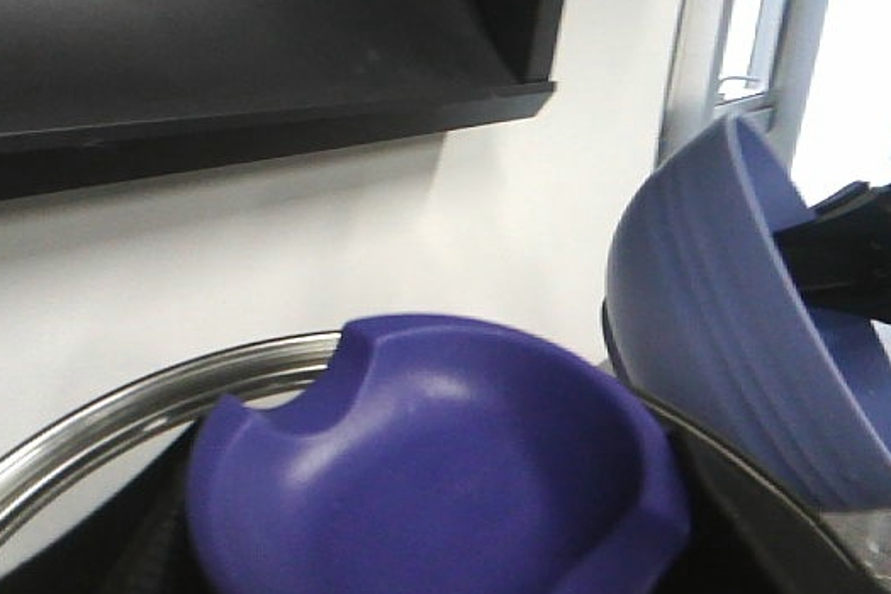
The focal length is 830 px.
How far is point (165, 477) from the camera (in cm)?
9.1
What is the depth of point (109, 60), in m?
0.294
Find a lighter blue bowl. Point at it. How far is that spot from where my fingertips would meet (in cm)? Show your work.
Where the fingertips would meet: at (441, 480), depth ≈ 11.6 cm
Lighter blue bowl: at (747, 330), depth ≈ 24.9 cm
Ahead = object depth − fingertip depth = 24.9 − 11.6 = 13.3 cm
Right of the fingertips ≈ 9.0 cm
Down from the fingertips ≈ -0.7 cm
Distance = √(ahead² + right² + down²) = √(13.3² + 9.0² + (-0.7)²) = 16.1 cm
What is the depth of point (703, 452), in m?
0.103
